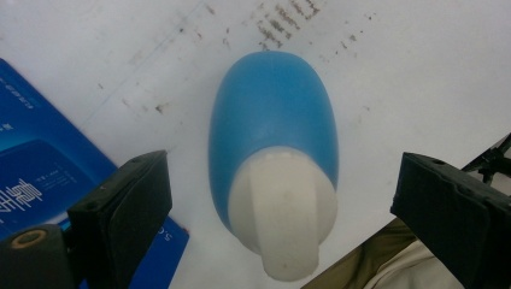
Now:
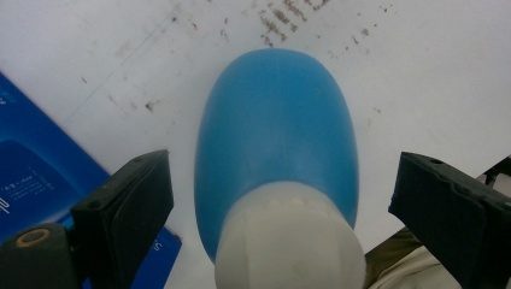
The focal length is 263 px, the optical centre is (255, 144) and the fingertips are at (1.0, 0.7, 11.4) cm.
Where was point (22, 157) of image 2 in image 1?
[48, 154]
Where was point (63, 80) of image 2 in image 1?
[81, 86]
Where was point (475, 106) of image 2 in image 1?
[456, 103]
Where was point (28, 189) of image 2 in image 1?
[56, 181]
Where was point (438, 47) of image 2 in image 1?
[418, 50]
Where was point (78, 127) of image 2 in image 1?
[95, 128]
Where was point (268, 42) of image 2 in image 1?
[265, 49]
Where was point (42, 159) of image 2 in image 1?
[65, 156]
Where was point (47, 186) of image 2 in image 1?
[71, 179]
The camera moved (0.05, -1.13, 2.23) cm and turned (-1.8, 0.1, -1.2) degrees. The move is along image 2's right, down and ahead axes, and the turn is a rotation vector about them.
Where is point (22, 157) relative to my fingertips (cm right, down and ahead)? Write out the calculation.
Match in image 1: (48, 154)
Lens distortion: small
With the camera's turn undone = (48, 154) rotated by (1.8, -0.1, 1.2) degrees = (47, 141)
Shift in x = 47 - 22 = 25 px
Pixels from centre = 47 - 255 = -208 px
Depth = (focal length · move right - pixels from centre · move ahead) / shift = (263 · 0.05 - (-208) · 2.23) / 25 = (13.15 - (-463.84)) / 25 = 476.99 / 25 = 19.1 cm
Right of the camera ≈ -17.2 cm
Down from the camera ≈ 0.9 cm
From the fingertips = (right, down, depth) - fingertips = (-17.2, 0.9, 19.1) - (1.0, 0.7, 11.4) = (-18.2, 0.2, 7.7) cm
Is that point where the fingertips would close? no
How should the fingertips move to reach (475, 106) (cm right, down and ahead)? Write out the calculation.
Match in image 1: (456, 103)
Lens distortion: small
With the camera's turn undone = (456, 103) rotated by (1.8, -0.1, 1.2) degrees = (457, 99)
Shift in x = 457 - 475 = -18 px
Pixels from centre = 457 - 255 = 202 px
Depth = (focal length · move right - pixels from centre · move ahead) / shift = (263 · 0.05 - 202 · 2.23) / (-18) = (13.15 - 450.46) / (-18) = -437.31 / (-18) = 24.3 cm
Right of the camera ≈ 20.6 cm
Down from the camera ≈ -3.6 cm
From the fingertips = (right, down, depth) - fingertips = (20.6, -3.6, 24.3) - (1.0, 0.7, 11.4) = (19.6, -4.3, 12.9) cm
Is that point where the fingertips would close? no
